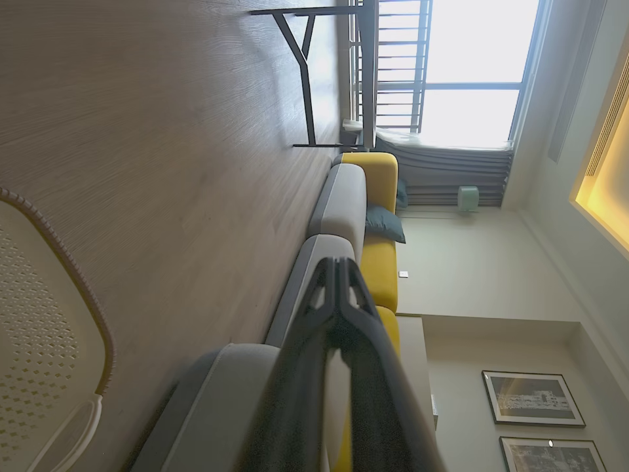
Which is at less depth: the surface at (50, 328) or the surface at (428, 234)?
the surface at (50, 328)

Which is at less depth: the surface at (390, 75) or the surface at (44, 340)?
the surface at (44, 340)

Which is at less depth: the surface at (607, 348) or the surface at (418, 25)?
the surface at (607, 348)

